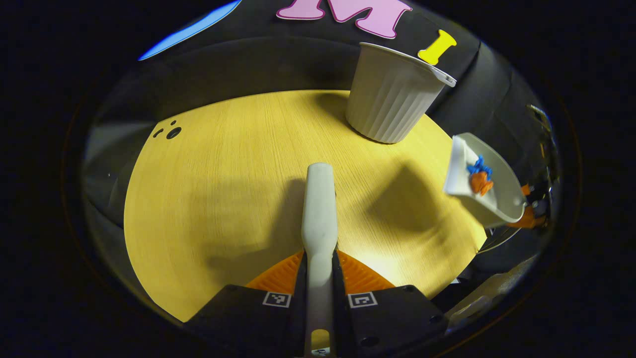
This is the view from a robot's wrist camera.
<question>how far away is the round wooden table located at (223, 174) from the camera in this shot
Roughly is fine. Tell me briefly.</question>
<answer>About 0.24 m from the camera.</answer>
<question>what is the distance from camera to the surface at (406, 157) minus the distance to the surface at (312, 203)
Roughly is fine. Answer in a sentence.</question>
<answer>The surface at (406, 157) sits 0.18 m further back.</answer>
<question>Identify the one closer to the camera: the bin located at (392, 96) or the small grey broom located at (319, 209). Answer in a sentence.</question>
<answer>It's the small grey broom.</answer>
